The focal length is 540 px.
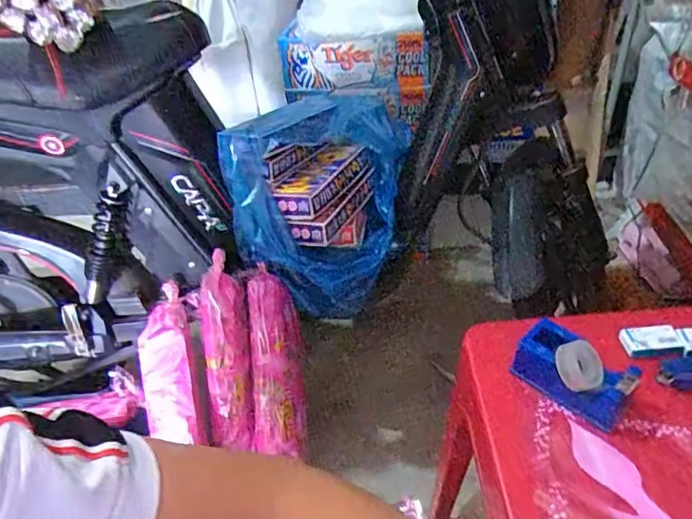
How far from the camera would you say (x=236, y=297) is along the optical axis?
0.91 m

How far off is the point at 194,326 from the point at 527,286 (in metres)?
0.63

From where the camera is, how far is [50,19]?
2.189ft

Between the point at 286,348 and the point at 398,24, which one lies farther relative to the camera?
the point at 398,24

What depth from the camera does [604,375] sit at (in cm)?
49.9

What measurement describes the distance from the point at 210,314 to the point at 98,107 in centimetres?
37.0

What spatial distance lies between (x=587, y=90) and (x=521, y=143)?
80.7 cm

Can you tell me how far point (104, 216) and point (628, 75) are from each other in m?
1.41

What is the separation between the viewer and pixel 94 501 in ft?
0.81

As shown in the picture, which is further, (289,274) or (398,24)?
(398,24)

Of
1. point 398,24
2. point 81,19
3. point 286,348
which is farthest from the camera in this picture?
point 398,24

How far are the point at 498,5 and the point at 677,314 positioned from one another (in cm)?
57.4

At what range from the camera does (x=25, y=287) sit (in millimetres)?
1033

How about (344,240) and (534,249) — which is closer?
(344,240)

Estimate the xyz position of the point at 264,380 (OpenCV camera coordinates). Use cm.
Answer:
(-14.3, 21.3, 94.6)

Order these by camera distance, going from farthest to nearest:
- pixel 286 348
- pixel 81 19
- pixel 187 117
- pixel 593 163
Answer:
pixel 593 163
pixel 286 348
pixel 187 117
pixel 81 19

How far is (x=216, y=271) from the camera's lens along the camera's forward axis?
91.7 cm

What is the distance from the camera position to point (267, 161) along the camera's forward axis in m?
0.89

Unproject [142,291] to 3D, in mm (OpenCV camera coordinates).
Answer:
(-382, 60, 1006)

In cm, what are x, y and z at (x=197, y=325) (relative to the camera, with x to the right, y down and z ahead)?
(-26.6, 11.8, 95.9)

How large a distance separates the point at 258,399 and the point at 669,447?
2.134 feet

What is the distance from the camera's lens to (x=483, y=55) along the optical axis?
0.90m

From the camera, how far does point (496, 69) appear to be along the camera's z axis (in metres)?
0.92
